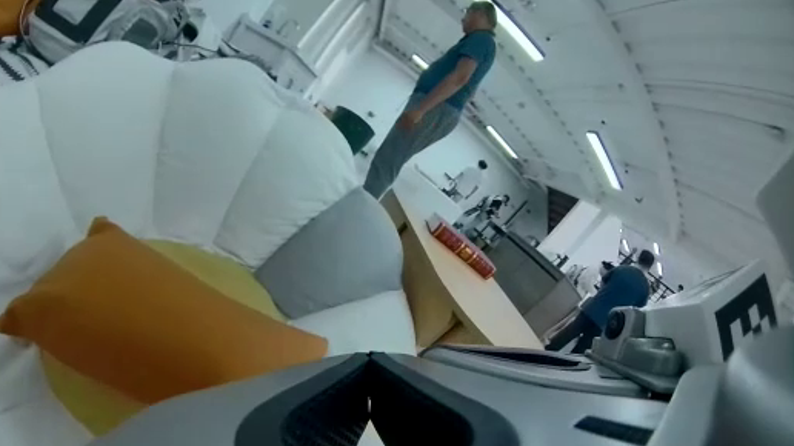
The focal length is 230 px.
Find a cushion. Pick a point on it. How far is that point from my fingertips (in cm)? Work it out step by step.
Where the fingertips would meet: pixel (385, 340), depth ≈ 11.0 cm
Cushion: pixel (345, 257), depth ≈ 47.5 cm
Ahead = object depth - fingertip depth = 47.5 - 11.0 = 36.5 cm
Right of the fingertips ≈ -5.9 cm
Down from the fingertips ≈ -0.5 cm
Straight-line distance = sqrt(ahead^2 + right^2 + down^2) = sqrt(36.5^2 + (-5.9)^2 + (-0.5)^2) = 37.0 cm
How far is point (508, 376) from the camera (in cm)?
8.3
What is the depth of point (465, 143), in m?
4.55
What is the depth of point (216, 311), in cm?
22.5
